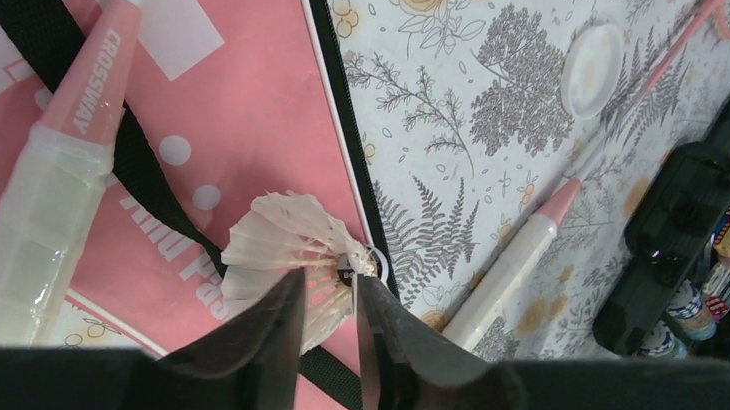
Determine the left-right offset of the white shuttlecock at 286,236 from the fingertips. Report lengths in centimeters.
Left: 1.7 cm
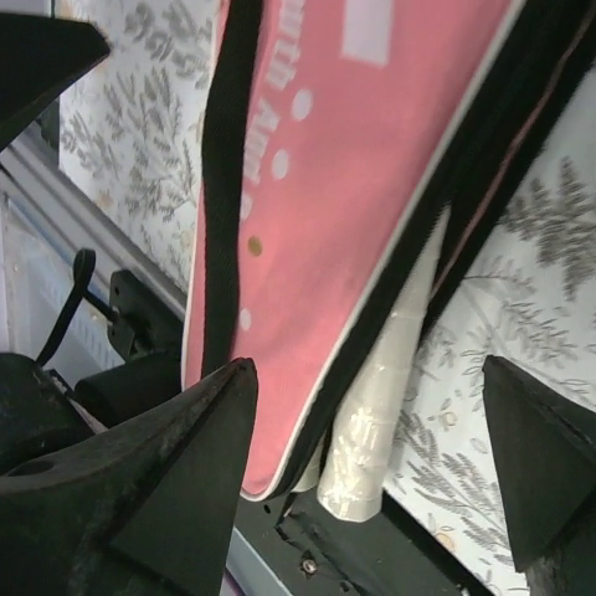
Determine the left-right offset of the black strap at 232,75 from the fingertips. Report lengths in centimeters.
Left: 5.5 cm
